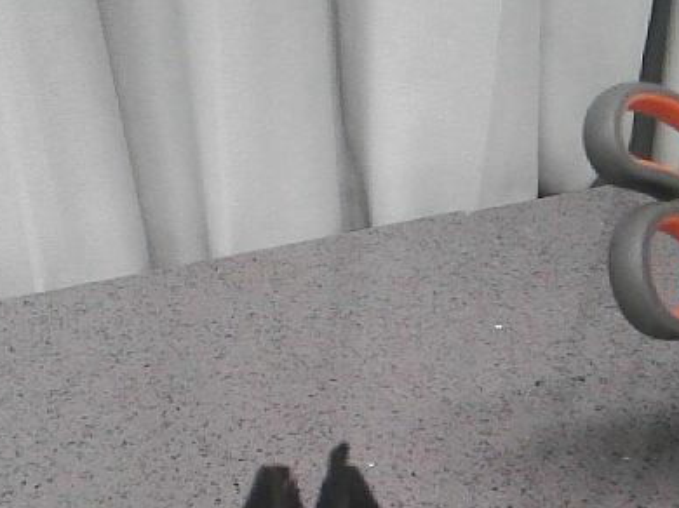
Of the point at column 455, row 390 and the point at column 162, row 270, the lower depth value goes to the point at column 455, row 390.
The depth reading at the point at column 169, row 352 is 0.468 m.
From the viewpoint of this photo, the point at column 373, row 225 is 0.597 m away.
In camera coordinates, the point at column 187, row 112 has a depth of 0.510 m.
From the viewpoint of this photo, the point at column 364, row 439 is 0.417 m away.
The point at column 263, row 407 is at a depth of 0.433 m.
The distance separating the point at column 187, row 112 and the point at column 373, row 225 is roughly 0.157 m.
